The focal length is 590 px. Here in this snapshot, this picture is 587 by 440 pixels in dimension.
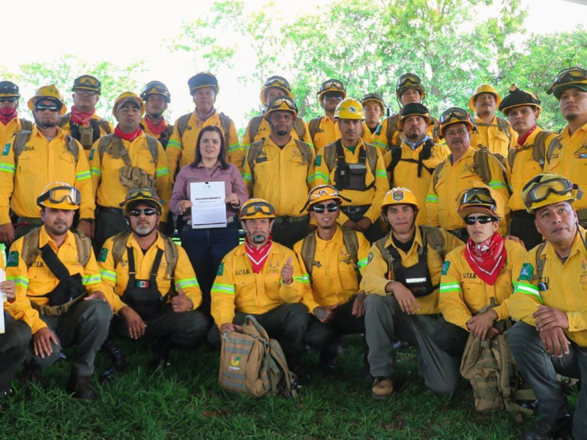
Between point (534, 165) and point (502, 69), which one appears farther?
point (502, 69)

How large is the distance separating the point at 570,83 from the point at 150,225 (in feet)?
14.5

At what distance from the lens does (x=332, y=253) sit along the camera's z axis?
21.0 ft

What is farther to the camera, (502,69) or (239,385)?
(502,69)

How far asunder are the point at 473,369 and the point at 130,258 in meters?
3.51

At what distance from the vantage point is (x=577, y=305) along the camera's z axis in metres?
4.57

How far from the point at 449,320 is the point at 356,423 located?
4.16 feet

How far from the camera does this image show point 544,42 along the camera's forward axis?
20.8m

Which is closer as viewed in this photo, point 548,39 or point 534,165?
point 534,165

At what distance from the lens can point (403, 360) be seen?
21.9 ft

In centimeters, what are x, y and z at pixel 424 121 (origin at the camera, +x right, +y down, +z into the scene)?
(160, -121, 737)

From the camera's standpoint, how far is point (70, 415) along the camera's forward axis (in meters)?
4.77

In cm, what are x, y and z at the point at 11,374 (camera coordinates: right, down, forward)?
(-235, 128, 483)

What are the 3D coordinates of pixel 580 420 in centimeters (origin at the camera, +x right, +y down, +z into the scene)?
(211, 148, 449)

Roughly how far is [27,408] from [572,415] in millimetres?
4379

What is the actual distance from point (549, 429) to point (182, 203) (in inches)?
164

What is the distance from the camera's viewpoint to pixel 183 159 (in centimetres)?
757

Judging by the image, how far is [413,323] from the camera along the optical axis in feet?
19.0

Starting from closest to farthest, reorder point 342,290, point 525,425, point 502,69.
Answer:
point 525,425 → point 342,290 → point 502,69

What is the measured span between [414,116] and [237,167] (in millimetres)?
2244

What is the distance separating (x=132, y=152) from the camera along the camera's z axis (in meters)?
7.10

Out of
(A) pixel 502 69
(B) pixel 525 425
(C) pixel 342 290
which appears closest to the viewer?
(B) pixel 525 425

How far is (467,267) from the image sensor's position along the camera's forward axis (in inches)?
217
